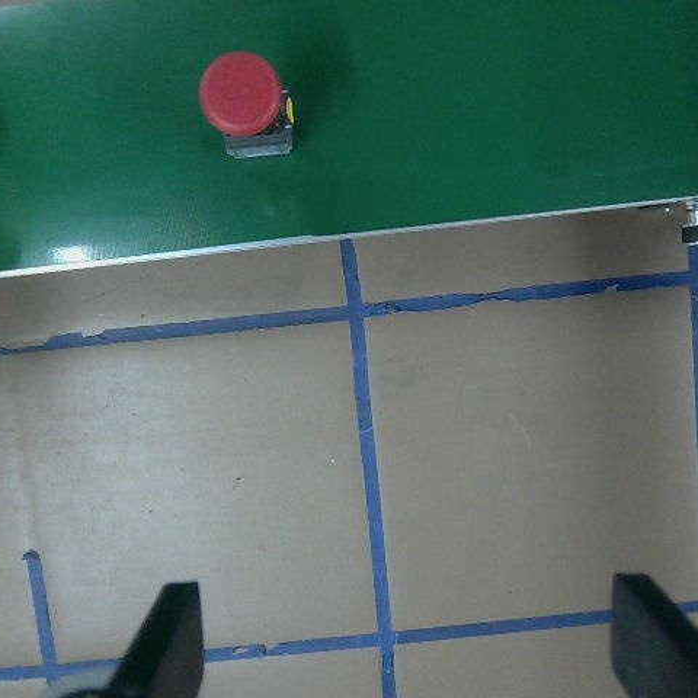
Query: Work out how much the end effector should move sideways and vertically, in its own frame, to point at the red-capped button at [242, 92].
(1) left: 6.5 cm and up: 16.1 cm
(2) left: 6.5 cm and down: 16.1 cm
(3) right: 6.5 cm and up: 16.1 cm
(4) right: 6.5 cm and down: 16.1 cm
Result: (1)
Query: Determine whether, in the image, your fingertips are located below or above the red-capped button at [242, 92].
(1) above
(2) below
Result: (2)
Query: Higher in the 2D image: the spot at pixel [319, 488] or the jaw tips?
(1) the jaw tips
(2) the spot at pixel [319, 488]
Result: (2)
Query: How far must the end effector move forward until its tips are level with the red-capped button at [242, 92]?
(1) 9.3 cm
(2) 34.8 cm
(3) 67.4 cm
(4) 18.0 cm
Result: (4)
